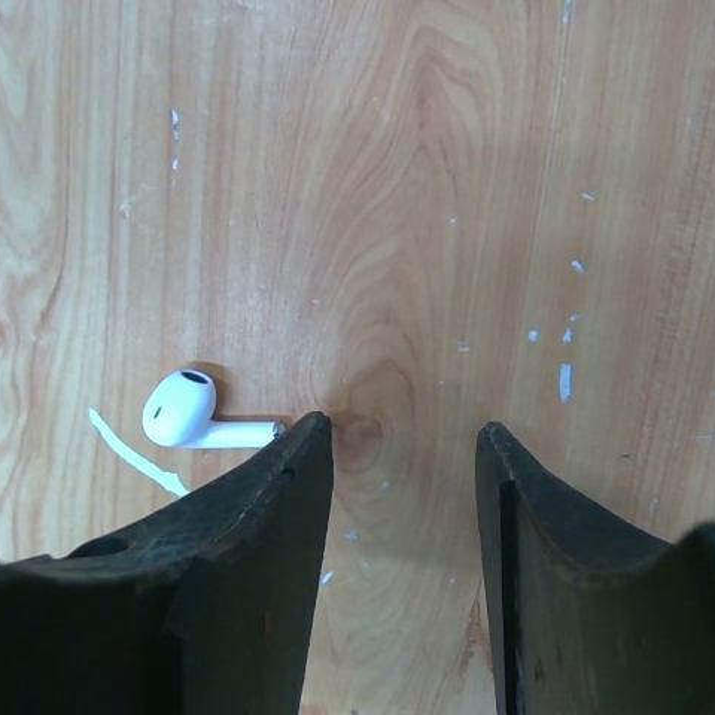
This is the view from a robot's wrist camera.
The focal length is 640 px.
left or right of the jaws: the white earbud
Answer:
Left.
